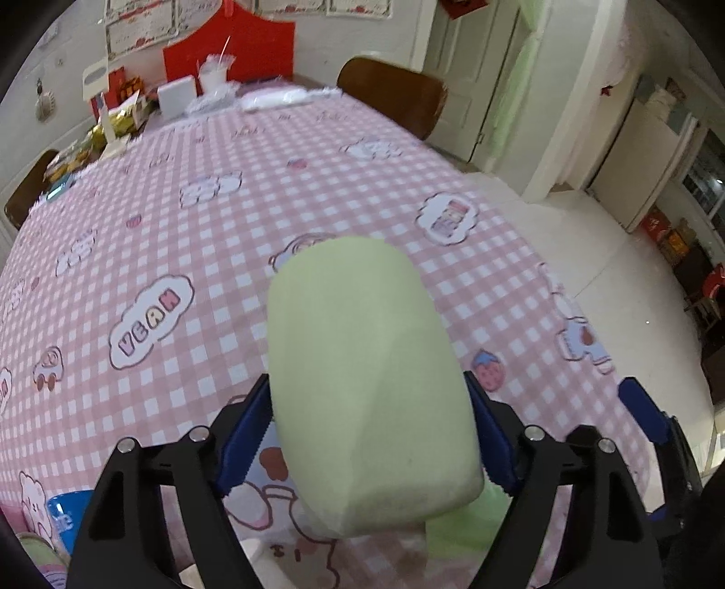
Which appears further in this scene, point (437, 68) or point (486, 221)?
point (437, 68)

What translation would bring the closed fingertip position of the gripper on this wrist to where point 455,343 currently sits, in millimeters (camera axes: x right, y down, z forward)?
(66, -6, 64)

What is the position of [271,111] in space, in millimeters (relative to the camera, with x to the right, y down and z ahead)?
(-175, -360, 415)

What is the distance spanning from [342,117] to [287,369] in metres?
0.47

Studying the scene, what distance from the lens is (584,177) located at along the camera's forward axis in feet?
6.70

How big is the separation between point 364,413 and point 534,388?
0.554 ft

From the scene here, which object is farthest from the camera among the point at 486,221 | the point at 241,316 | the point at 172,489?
the point at 486,221

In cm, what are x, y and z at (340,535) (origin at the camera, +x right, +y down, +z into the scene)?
(-0.8, 7.3, 6.5)

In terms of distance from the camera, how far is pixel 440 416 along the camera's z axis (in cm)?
8.0

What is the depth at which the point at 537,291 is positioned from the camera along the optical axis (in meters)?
0.23

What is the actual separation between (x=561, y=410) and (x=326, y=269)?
20.7 centimetres

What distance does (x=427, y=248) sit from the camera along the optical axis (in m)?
0.24

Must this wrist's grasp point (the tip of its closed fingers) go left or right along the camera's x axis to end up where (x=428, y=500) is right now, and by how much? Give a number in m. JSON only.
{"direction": "right", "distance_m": 0.019}

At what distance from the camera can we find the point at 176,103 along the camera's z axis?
416 mm

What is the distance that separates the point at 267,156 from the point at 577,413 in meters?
0.44

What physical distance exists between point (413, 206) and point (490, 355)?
17.0cm

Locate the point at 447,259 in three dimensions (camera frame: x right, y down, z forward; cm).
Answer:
(7.4, -3.9, 24.0)

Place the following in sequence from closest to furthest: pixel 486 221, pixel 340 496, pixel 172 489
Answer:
1. pixel 340 496
2. pixel 172 489
3. pixel 486 221

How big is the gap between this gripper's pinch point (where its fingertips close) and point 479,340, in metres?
0.11

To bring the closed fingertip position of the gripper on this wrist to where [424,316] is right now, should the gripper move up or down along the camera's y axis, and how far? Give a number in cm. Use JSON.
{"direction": "up", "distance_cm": 3.0}

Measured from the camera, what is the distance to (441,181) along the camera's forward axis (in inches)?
12.42

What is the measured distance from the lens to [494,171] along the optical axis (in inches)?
72.86

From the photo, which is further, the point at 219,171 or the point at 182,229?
the point at 219,171

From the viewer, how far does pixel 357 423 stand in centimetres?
7.6

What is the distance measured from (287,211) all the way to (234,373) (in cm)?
16.2

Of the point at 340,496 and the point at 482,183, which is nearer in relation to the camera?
the point at 340,496

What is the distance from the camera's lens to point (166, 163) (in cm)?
30.2
